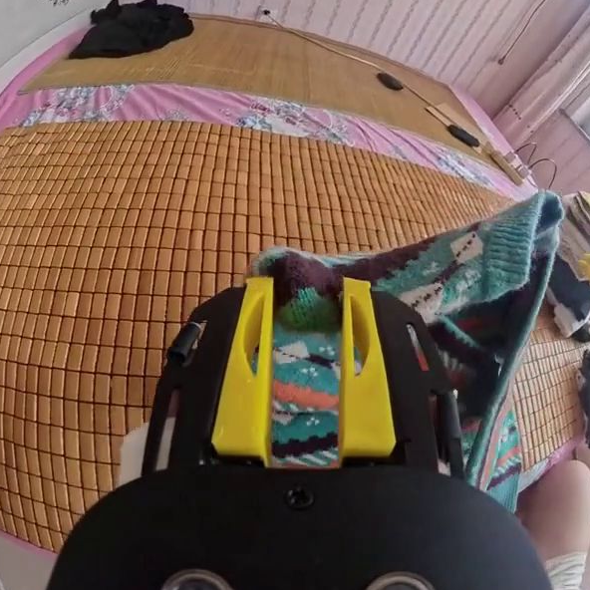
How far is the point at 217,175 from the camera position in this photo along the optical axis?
1.697 feet

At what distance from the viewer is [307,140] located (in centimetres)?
64.3

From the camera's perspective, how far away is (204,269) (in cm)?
43.0

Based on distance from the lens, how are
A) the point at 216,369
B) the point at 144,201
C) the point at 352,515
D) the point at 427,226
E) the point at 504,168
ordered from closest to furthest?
the point at 352,515 → the point at 216,369 → the point at 144,201 → the point at 427,226 → the point at 504,168

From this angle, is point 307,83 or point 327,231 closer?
point 327,231

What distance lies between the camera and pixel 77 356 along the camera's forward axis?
1.065 feet

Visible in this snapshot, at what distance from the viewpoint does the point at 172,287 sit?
40.5 centimetres

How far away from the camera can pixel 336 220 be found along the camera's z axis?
1.801 feet

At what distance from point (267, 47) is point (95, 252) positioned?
1087 millimetres

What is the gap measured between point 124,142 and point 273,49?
0.827 m

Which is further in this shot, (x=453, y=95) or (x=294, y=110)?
(x=453, y=95)

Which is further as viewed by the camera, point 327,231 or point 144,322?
point 327,231

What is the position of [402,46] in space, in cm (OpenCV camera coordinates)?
(61.3, -144.5, 115.2)

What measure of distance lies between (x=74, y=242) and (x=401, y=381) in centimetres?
52.2

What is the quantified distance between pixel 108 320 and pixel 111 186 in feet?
0.878

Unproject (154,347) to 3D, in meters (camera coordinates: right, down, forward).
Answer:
(-0.196, 0.075, 0.363)

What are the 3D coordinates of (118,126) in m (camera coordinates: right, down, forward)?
(-0.425, -0.388, 0.509)

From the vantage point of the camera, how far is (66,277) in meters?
0.361

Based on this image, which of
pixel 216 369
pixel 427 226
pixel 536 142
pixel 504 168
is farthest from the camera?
pixel 536 142

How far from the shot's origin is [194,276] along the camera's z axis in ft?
1.382

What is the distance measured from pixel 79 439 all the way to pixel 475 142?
4.978ft

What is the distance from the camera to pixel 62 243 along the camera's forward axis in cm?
37.8

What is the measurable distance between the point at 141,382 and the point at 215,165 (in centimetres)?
43.0
